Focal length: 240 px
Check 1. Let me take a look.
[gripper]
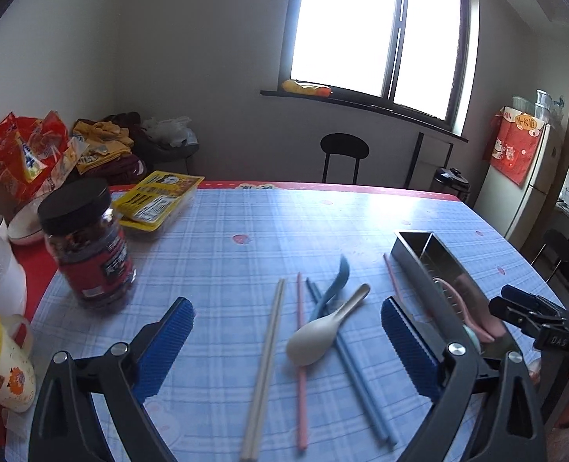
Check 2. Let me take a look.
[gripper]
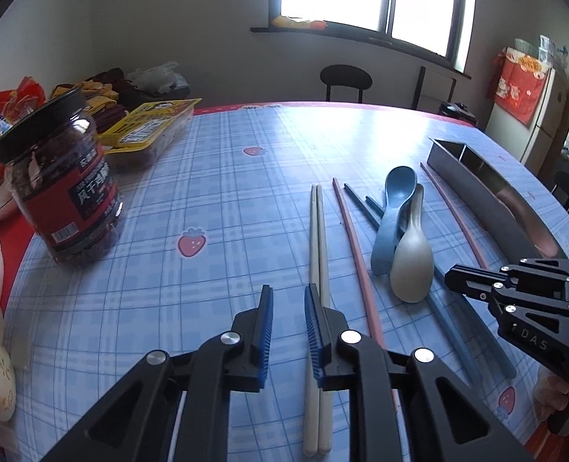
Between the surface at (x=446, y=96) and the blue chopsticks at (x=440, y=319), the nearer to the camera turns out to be the blue chopsticks at (x=440, y=319).
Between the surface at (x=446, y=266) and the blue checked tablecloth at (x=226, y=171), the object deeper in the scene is the blue checked tablecloth at (x=226, y=171).
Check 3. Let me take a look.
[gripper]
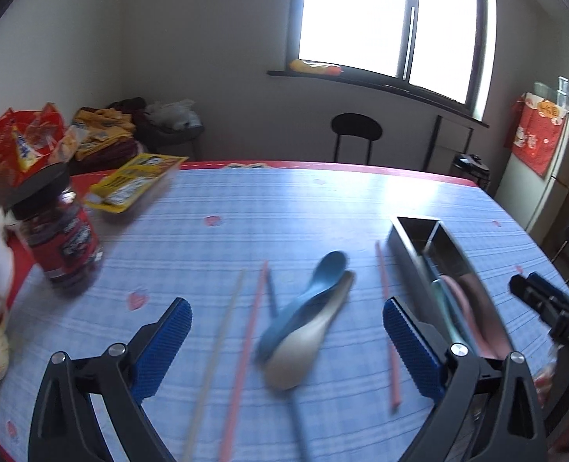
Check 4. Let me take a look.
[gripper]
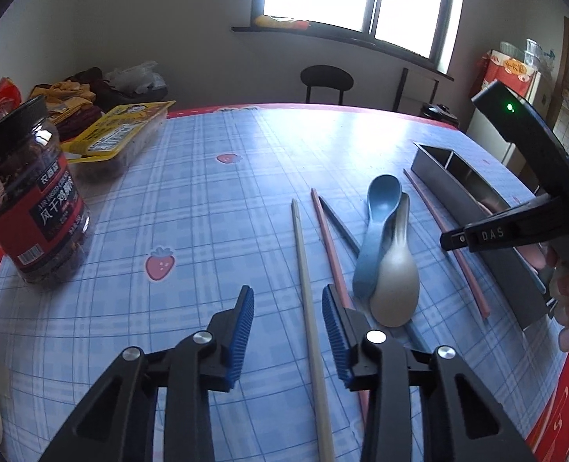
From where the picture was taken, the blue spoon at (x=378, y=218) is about 8 in away.
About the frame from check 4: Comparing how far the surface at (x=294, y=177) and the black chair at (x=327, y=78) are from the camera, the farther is the black chair at (x=327, y=78).
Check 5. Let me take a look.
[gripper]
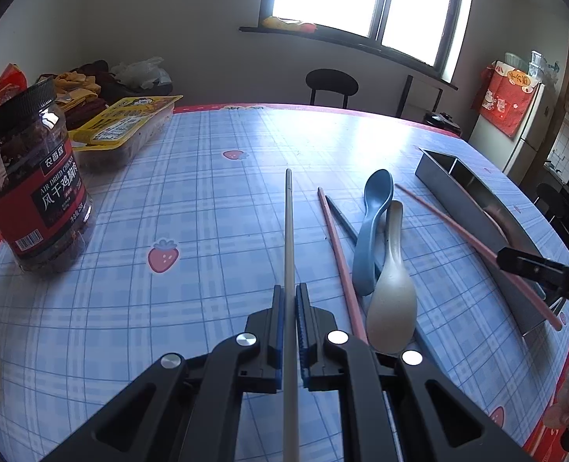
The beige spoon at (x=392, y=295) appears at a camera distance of 6 in.
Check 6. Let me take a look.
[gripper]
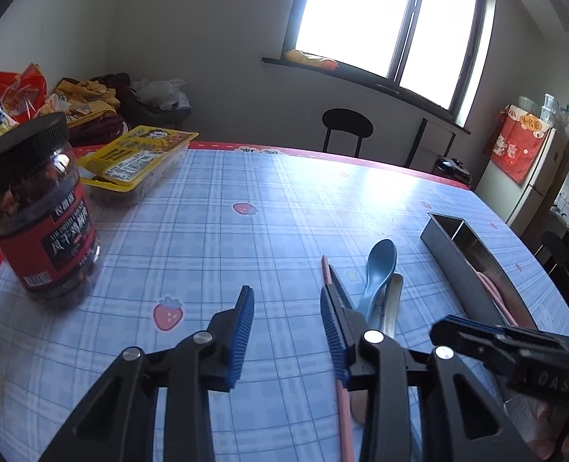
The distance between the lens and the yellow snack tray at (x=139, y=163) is 10 in.
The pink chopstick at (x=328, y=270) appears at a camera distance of 9 in.
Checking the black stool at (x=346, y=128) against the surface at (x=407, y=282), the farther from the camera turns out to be the black stool at (x=346, y=128).
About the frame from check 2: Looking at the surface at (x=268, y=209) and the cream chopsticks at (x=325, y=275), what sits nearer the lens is the cream chopsticks at (x=325, y=275).
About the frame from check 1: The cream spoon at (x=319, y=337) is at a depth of 9 in.
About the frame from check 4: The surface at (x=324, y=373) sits 5 in from the camera.
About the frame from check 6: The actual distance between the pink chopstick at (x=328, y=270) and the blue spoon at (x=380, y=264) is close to 2 in.
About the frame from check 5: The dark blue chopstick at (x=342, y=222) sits 8 in from the camera.
